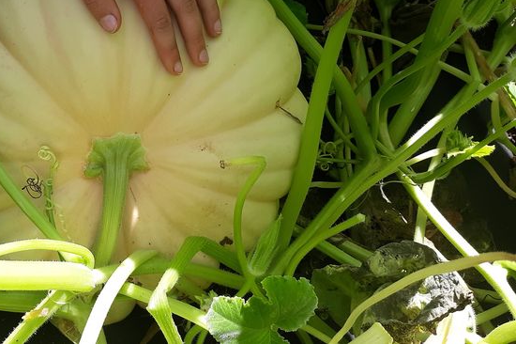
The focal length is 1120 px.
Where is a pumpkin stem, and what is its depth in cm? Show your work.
Position in the image: (115, 184)
Edge pixels: (102, 265), (120, 132)
Apparent size = √((120 - 102)² + (265 - 132)²) = 134 px
True size ≈ 11.4 cm
Distance = focal length × true size / apparent size = 1120 × 11.4 / 134 = 95.3 cm
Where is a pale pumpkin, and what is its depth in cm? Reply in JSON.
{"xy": [95, 97], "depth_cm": 95.0}
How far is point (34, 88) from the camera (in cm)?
95.9
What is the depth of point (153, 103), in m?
0.964
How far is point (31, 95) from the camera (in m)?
0.957
